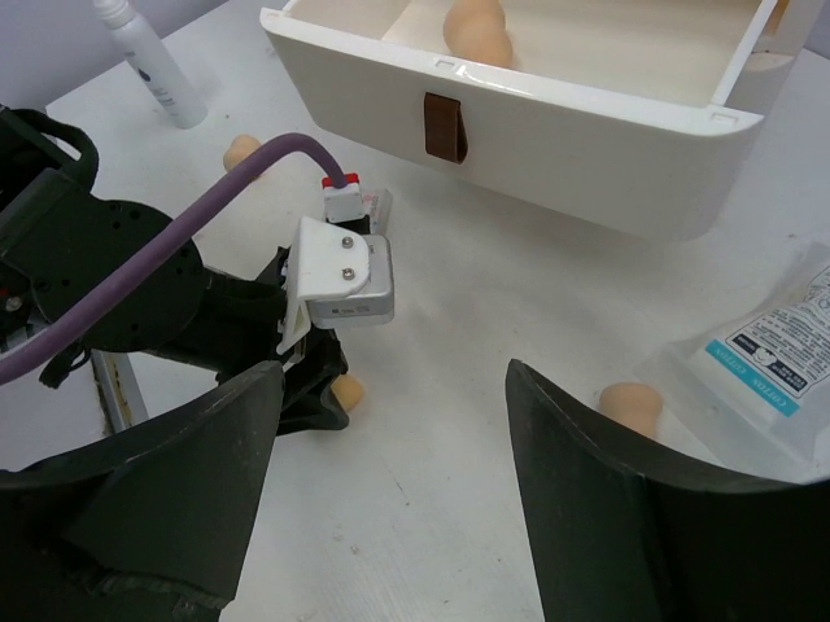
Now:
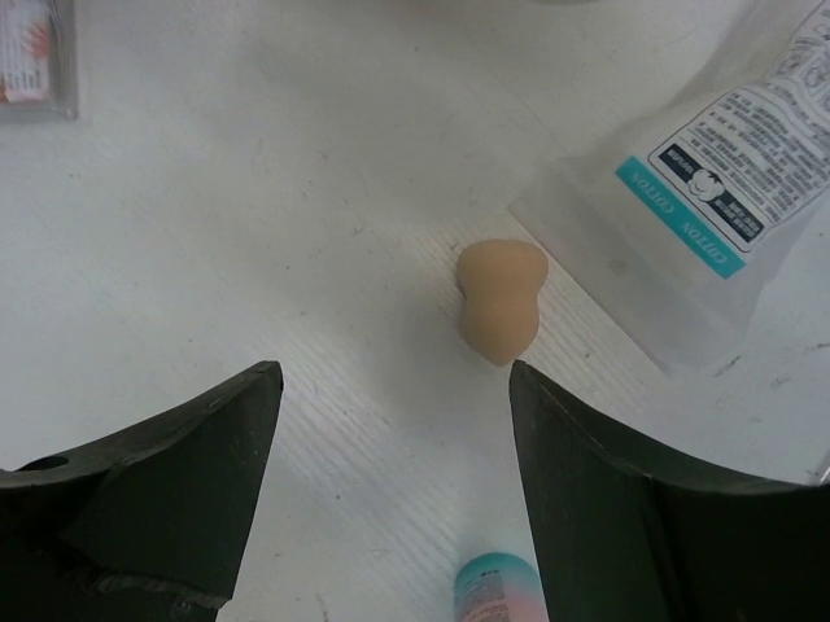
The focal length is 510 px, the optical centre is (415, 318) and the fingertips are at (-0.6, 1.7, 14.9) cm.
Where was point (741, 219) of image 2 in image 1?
[791, 377]
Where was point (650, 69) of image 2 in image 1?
[726, 301]
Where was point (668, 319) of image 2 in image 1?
[753, 450]
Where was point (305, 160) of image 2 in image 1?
[502, 332]
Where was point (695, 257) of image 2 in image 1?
[765, 402]
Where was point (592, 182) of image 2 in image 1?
[690, 355]
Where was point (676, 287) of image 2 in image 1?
[754, 424]
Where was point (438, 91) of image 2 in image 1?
[589, 303]
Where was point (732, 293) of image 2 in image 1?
[794, 428]
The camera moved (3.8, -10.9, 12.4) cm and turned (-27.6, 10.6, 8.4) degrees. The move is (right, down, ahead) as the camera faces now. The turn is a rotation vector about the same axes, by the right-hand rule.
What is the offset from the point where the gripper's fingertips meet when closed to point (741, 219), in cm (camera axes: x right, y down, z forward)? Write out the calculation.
In image 1: (791, 377)
Lens distortion: small
Corrected for the turn = (791, 377) rotated by (27.6, -10.6, -8.4) degrees = (671, 80)
Shift in y = 80 - 219 = -139 px
Pixels from centre = 80 - 318 = -238 px
Depth = (focal length · move down - pixels from centre · move ahead) / shift = (510 · (-10.9) - (-238) · 12.4) / (-139) = (-5559 - (-2951.2)) / (-139) = -2607.8 / (-139) = 18.8 cm
Right of the camera ≈ 12.2 cm
Down from the camera ≈ -3.7 cm
Offset = (right, down, depth) - fingertips = (12.2, -3.7, 18.8) - (-0.6, 1.7, 14.9) = (12.8, -5.4, 3.9) cm
Would the fingertips close on that exact spot? no
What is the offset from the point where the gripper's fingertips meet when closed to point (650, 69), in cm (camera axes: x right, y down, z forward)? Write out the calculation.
In image 1: (726, 301)
Lens distortion: small
Corrected for the turn = (726, 301) rotated by (27.6, -10.6, -8.4) degrees = (621, 0)
Shift in y = 0 - 69 = -69 px
Pixels from centre = 0 - 318 = -318 px
Depth = (focal length · move down - pixels from centre · move ahead) / shift = (510 · (-10.9) - (-318) · 12.4) / (-69) = (-5559 - (-3943.2)) / (-69) = -1615.8 / (-69) = 23.4 cm
Right of the camera ≈ 11.0 cm
Down from the camera ≈ -11.7 cm
Offset = (right, down, depth) - fingertips = (11.0, -11.7, 23.4) - (-0.6, 1.7, 14.9) = (11.6, -13.4, 8.5) cm
Would the fingertips close on that exact spot? no
